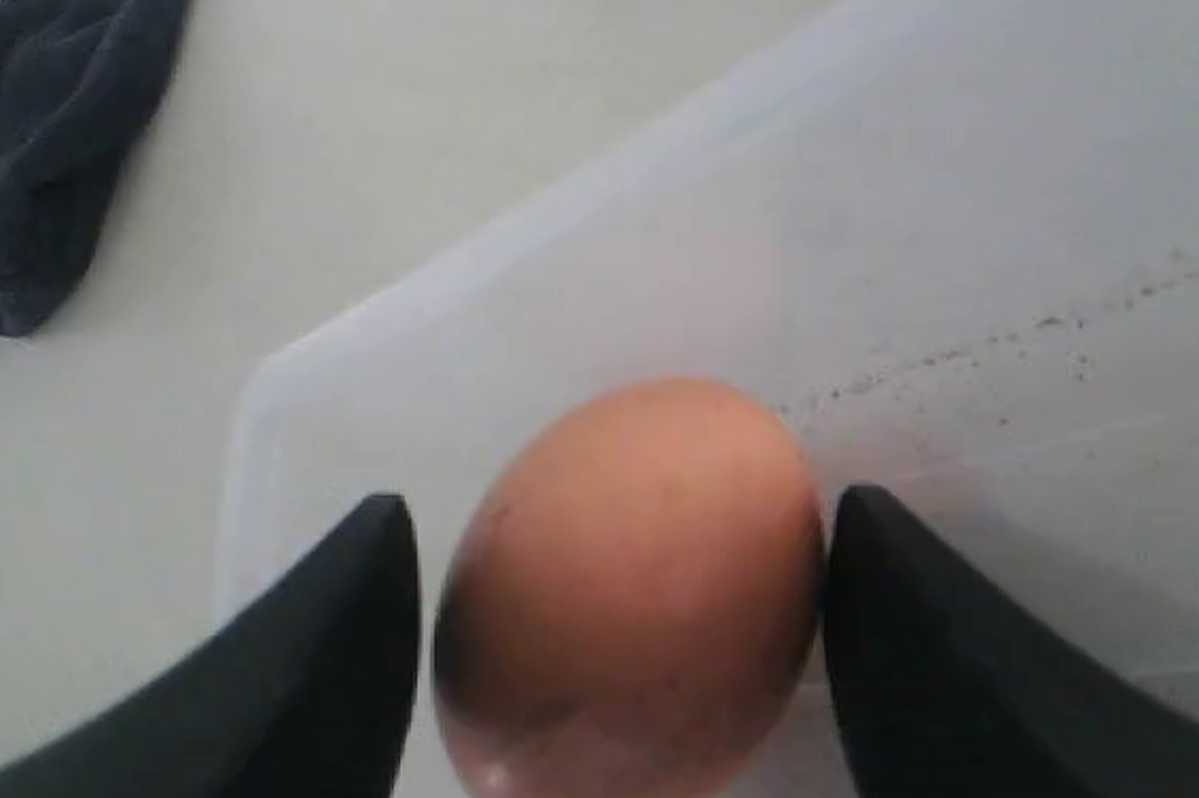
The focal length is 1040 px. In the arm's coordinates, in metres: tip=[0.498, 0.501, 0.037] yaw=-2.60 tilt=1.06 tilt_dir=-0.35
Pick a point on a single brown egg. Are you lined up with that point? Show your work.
Single brown egg: at (630, 597)
Going straight down, the gripper lands at: (616, 563)
Gap right in the picture ≈ 0.015 m
Gap up in the picture ≈ -0.006 m
Picture right, in the arm's axes = (cos(yaw), sin(yaw)) = (cos(-2.60), sin(-2.60)) = (-0.857, -0.516)
Picture up, in the arm's axes = (-sin(yaw), cos(yaw)) = (0.516, -0.857)
Move = gap right * picture right + gap up * picture up = 0.015 * (-0.857, -0.516) + (-0.006) * (0.516, -0.857) = (-0.016, -0.003) m
Goal = tip + move = (0.498, 0.501) + (-0.016, -0.003) = (0.482, 0.498) m
Length of the move = sqrt((-0.016)^2 + (-0.003)^2) = 0.016 m
Lined up (within 0.02 m)? 0.016 < 0.02, so yes
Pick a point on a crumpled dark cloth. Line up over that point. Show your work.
Crumpled dark cloth: at (54, 121)
Going straight down, the gripper lands at: (616, 563)
Gap right in the picture ≈ -0.318 m
Gap up in the picture ≈ 0.196 m
Picture right, in the arm's axes = (cos(yaw), sin(yaw)) = (cos(-2.60), sin(-2.60)) = (-0.857, -0.516)
Picture up, in the arm's axes = (-sin(yaw), cos(yaw)) = (0.516, -0.857)
Move = gap right * picture right + gap up * picture up = -0.318 * (-0.857, -0.516) + 0.196 * (0.516, -0.857) = (0.374, -0.004) m
Goal = tip + move = (0.498, 0.501) + (0.374, -0.004) = (0.872, 0.497) m
Length of the move = sqrt(0.374^2 + (-0.004)^2) = 0.374 m
Lined up before moving (within 0.02 m)? 0.374 >= 0.02, so no
